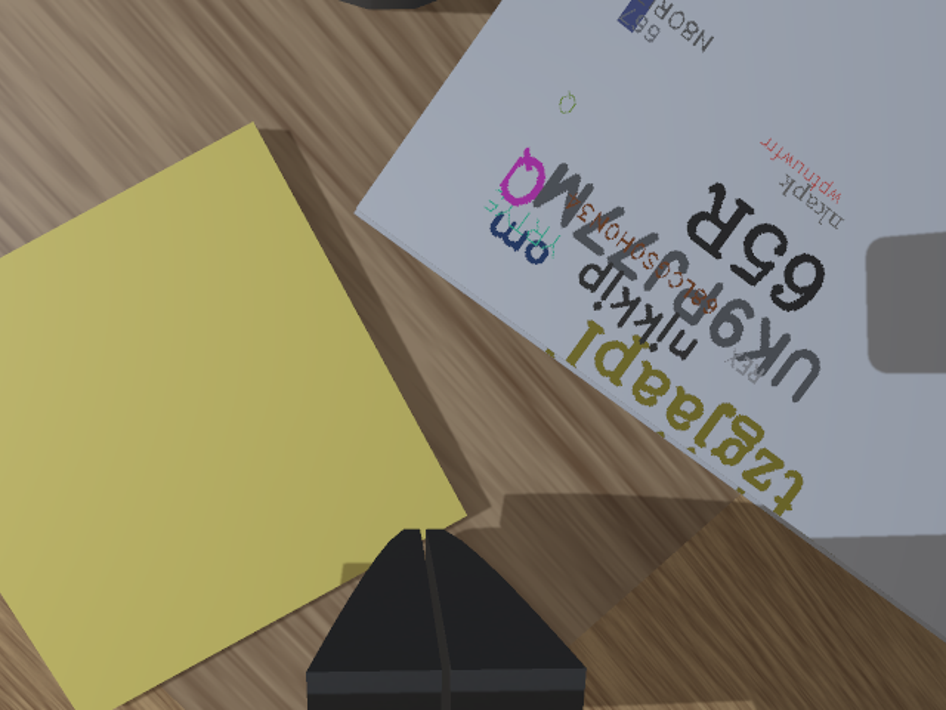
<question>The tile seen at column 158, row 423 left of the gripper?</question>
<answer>Yes.</answer>
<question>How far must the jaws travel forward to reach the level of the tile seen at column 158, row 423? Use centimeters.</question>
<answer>~2.1 cm.</answer>
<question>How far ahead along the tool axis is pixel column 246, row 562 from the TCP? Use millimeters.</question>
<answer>~16 mm.</answer>
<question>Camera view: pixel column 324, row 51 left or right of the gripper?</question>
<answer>Left.</answer>
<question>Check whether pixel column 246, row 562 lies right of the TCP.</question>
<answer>No.</answer>
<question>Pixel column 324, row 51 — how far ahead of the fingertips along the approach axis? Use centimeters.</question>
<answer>~4.5 cm.</answer>
